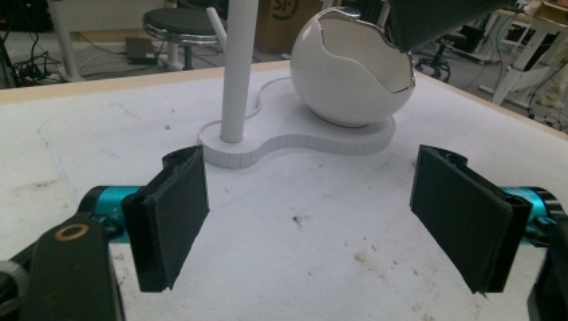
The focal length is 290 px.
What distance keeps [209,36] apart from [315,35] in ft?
2.861

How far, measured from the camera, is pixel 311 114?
32.7 centimetres

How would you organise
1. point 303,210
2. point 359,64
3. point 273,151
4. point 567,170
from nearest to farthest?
point 303,210 → point 359,64 → point 273,151 → point 567,170

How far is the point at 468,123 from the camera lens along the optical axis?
0.431 meters

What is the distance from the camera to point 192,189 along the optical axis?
90 millimetres

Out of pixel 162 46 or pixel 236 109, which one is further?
pixel 162 46

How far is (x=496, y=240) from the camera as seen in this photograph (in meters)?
0.068

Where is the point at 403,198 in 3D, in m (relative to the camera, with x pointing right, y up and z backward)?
(0.106, -0.034, -0.257)

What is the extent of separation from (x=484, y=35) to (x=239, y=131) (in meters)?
4.570

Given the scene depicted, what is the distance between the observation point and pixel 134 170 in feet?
0.736

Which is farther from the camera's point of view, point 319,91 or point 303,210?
point 319,91

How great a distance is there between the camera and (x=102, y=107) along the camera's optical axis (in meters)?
0.286

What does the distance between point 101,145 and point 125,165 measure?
0.035 meters

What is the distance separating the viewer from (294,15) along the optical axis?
248.8 cm

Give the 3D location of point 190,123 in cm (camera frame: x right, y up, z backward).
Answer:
(-9.4, 3.7, -29.2)

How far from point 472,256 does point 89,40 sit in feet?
8.415

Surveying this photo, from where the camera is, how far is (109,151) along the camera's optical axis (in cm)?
23.6

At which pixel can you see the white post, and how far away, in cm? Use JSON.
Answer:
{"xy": [239, 66], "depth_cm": 21.8}
